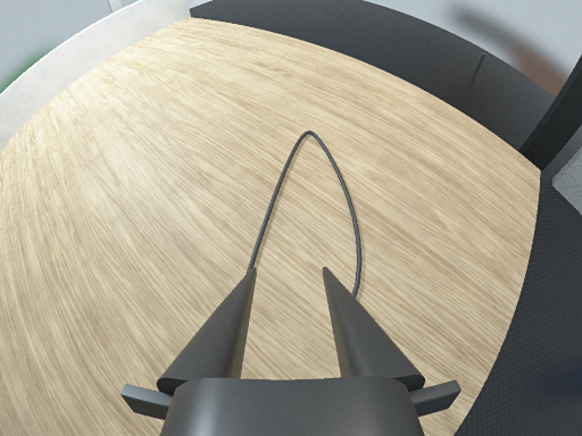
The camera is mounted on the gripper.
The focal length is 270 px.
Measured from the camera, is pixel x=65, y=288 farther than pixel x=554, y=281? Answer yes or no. No
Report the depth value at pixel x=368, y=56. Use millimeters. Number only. 2185
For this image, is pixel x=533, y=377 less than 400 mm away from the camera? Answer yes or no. No
